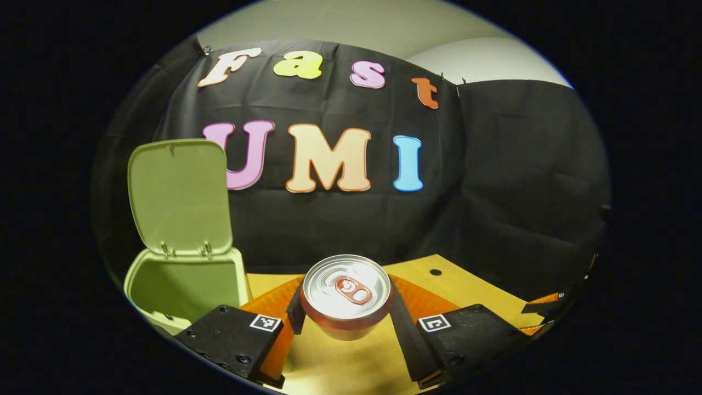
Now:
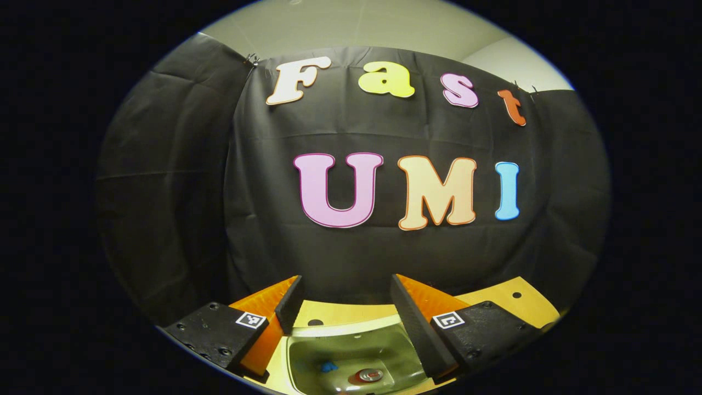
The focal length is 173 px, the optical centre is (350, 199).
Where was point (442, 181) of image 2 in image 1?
[331, 147]
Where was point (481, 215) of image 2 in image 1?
[378, 184]
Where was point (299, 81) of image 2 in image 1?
[229, 67]
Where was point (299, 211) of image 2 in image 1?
hidden
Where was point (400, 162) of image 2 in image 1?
[290, 129]
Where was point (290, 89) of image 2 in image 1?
[219, 74]
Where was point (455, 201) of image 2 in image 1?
[345, 167]
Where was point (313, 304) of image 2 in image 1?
hidden
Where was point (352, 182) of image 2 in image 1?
[245, 147]
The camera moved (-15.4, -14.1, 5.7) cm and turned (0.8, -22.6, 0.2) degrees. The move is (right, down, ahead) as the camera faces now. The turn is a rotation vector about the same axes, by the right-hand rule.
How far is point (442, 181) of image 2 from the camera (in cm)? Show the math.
Match in image 1: (331, 147)
Lens distortion: too large to triangulate
Estimated depth ≈ 55.6 cm
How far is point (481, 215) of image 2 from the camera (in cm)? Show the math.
Match in image 1: (378, 184)
Lens distortion: too large to triangulate
Estimated depth ≈ 55.2 cm
